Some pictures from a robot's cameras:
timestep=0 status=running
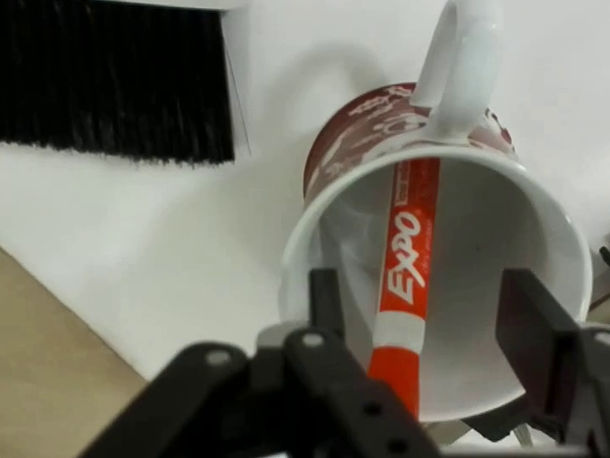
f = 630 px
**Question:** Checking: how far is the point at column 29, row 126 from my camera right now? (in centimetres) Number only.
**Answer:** 25.3

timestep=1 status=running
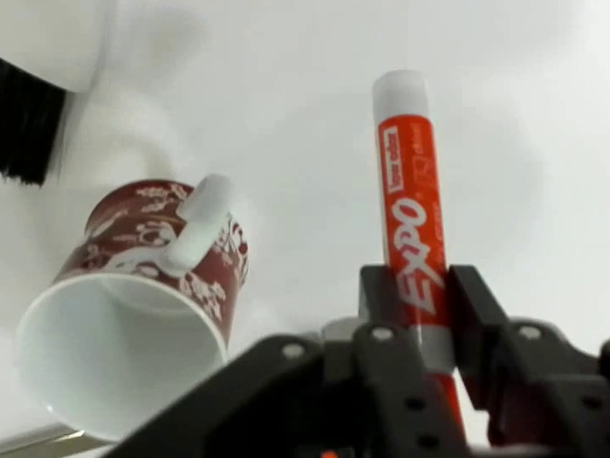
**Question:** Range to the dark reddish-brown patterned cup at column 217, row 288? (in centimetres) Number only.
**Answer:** 27.5

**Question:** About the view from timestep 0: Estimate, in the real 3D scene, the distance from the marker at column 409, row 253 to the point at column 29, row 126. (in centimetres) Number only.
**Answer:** 16.3

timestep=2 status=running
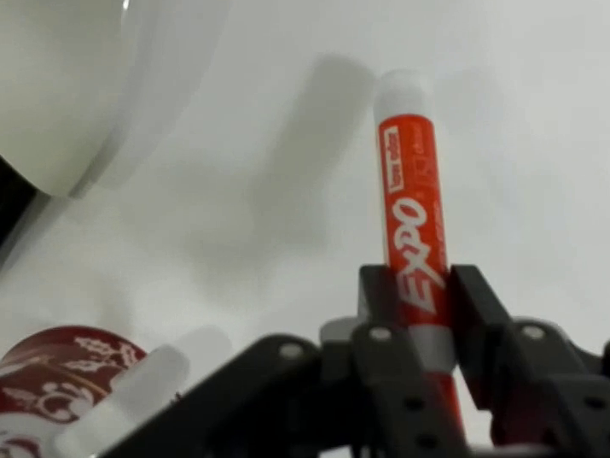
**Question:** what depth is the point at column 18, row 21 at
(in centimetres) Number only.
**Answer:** 21.7

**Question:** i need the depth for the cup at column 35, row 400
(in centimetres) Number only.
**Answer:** 18.7

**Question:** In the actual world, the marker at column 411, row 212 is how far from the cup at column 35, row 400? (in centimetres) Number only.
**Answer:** 12.4

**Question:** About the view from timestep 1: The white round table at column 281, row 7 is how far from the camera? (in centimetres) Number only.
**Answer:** 28.1

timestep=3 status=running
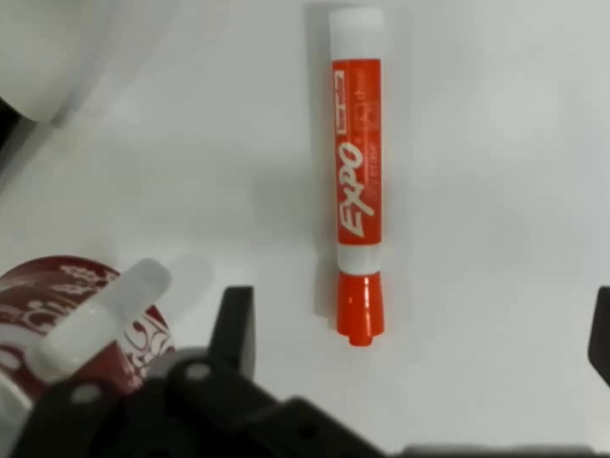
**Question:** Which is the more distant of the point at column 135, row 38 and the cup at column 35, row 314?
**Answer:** point at column 135, row 38

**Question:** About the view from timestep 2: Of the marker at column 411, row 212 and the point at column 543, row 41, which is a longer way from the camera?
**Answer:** point at column 543, row 41

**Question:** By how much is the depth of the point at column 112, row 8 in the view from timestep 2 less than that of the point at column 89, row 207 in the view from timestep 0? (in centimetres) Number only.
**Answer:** 6.1

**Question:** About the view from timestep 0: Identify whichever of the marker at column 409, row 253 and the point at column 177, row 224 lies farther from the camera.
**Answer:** point at column 177, row 224

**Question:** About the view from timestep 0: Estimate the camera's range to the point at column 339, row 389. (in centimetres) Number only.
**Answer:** 10.1

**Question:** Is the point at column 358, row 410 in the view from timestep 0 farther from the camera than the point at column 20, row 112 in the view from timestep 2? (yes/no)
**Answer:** No.

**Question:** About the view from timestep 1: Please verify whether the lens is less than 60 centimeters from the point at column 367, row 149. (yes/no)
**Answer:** Yes.

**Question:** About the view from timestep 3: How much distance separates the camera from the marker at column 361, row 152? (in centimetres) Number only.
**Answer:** 21.5

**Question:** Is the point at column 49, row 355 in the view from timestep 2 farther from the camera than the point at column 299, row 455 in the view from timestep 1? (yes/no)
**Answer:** Yes.

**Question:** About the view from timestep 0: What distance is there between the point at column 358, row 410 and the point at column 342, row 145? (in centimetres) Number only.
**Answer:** 12.7

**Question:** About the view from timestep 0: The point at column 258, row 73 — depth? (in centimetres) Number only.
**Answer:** 24.7

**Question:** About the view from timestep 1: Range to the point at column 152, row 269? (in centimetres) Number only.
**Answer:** 24.8

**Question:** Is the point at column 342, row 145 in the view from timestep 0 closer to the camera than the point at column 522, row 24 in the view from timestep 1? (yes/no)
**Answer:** Yes.

